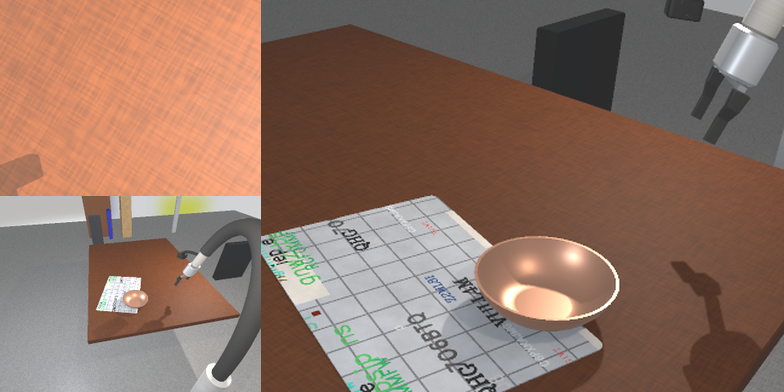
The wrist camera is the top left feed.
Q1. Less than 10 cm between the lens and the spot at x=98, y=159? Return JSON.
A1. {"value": false}

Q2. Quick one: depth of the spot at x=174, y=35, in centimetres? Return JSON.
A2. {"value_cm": 26.1}

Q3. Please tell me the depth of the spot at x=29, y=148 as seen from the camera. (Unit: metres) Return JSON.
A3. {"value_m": 0.265}

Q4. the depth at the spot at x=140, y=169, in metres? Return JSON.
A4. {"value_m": 0.257}

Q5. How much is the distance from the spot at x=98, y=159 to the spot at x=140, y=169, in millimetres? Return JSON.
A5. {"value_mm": 33}

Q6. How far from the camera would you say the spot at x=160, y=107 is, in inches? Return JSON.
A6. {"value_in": 10.2}

